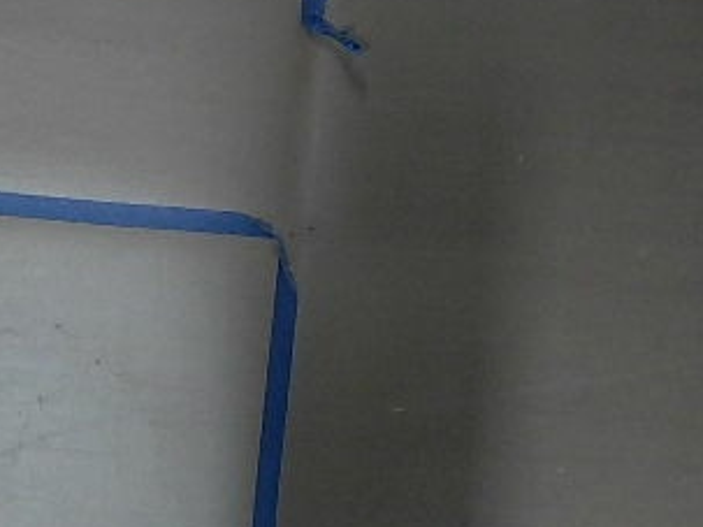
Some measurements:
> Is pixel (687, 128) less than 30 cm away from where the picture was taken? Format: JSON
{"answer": false}
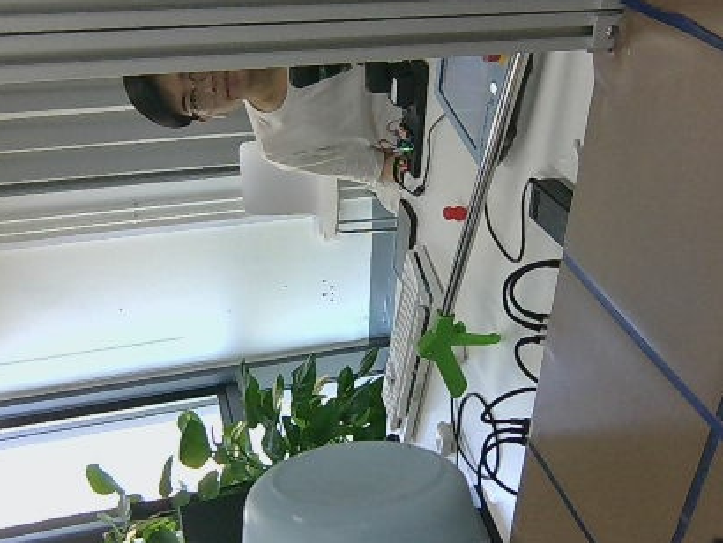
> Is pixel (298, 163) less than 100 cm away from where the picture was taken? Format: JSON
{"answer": false}
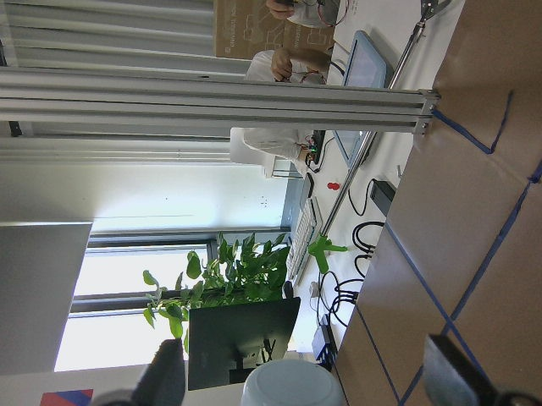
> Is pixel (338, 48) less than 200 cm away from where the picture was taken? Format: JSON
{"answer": true}
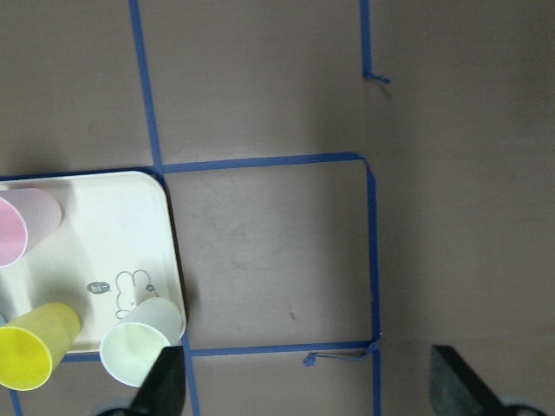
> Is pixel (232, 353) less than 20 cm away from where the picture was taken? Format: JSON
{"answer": false}
